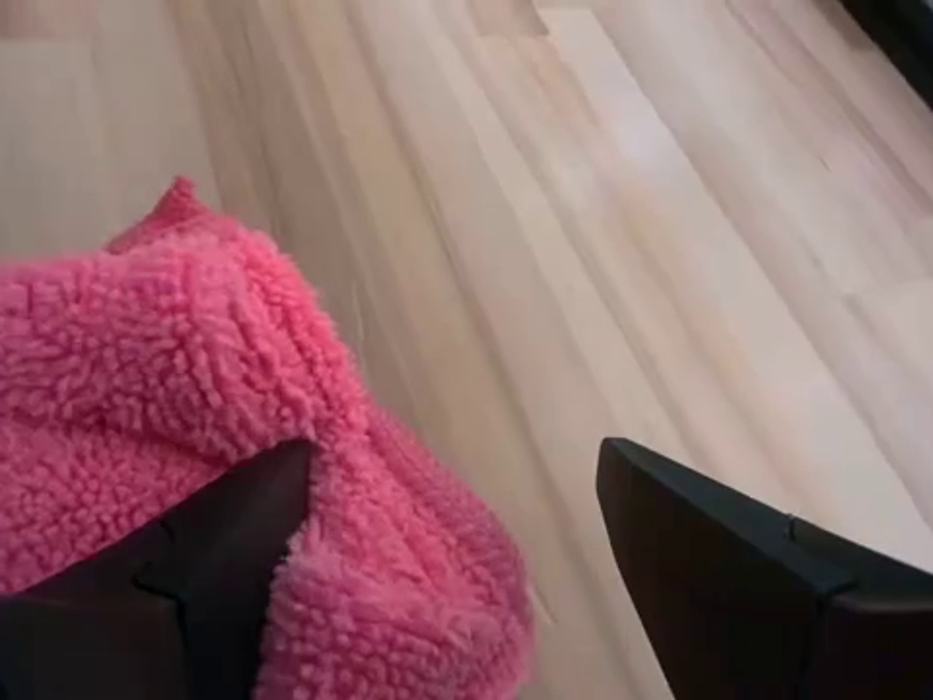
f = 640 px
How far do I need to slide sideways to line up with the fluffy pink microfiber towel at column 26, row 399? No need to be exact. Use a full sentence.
With respect to the gripper tips, the lateral displacement of the fluffy pink microfiber towel is 7 centimetres left.
